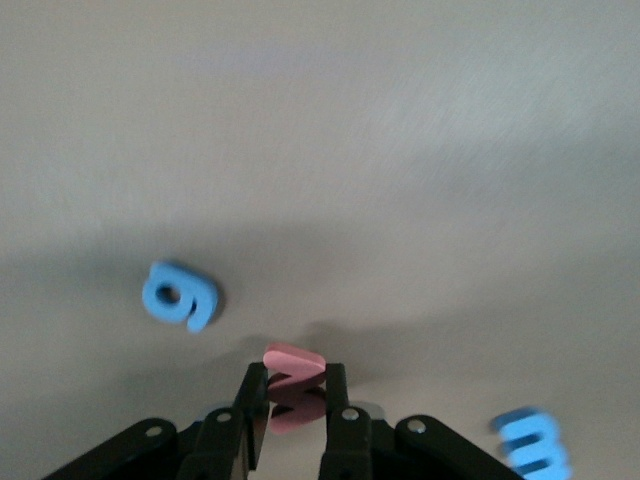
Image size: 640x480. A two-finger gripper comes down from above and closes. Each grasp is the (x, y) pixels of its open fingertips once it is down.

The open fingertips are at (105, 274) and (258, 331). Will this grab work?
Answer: Yes

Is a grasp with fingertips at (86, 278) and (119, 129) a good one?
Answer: No

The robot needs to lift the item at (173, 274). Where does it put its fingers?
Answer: [[170, 340], [198, 247]]

